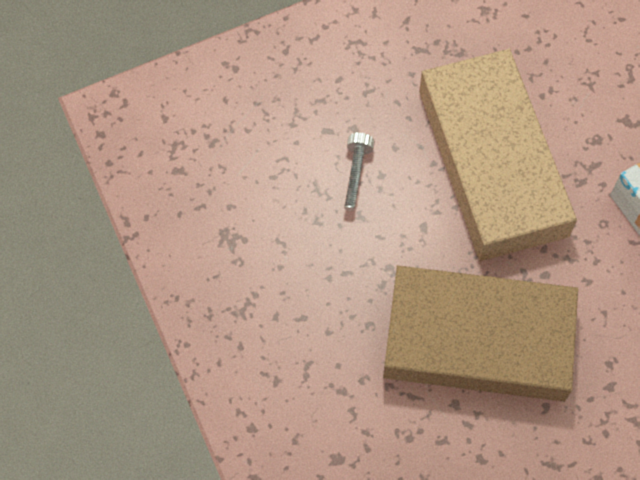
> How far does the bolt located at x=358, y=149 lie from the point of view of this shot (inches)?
25.1 inches
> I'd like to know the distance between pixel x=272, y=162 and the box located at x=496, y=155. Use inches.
4.7 inches
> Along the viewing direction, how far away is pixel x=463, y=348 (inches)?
23.0 inches
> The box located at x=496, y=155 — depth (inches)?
24.4 inches
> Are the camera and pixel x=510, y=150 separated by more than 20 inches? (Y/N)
Y
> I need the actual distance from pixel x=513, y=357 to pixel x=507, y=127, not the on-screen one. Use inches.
4.8 inches
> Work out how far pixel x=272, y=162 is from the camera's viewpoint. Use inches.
25.5 inches
